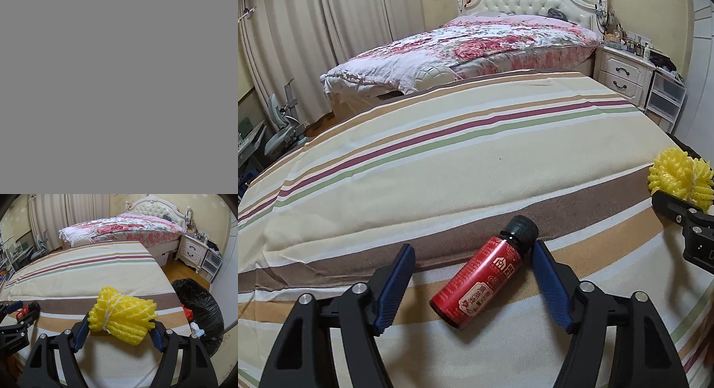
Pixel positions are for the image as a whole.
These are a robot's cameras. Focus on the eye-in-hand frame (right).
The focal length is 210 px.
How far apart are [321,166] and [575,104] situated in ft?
1.13

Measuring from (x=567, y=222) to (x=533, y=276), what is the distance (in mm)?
45

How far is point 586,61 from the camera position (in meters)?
1.12

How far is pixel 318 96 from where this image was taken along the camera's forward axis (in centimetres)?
175.0

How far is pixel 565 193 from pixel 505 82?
225 mm

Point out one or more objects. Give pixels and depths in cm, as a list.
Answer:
- small red bottle (483,281): 9.3 cm
- striped bed cover (436,157): 18.7 cm

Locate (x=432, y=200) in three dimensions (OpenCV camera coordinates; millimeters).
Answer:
(-34, 4, 156)

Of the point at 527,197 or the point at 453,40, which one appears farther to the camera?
the point at 453,40

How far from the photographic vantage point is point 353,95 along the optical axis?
72.2 cm

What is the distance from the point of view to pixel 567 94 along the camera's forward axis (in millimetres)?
249

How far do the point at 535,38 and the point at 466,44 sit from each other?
0.39 metres

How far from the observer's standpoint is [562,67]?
35.43 inches

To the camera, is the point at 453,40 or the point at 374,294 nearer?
the point at 374,294

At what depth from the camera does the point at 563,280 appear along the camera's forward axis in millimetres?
77

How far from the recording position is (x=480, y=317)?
0.325ft

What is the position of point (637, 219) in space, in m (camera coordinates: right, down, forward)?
(0.124, 0.019, 0.121)

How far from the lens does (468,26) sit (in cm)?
143.3

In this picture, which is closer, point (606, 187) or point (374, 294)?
point (374, 294)
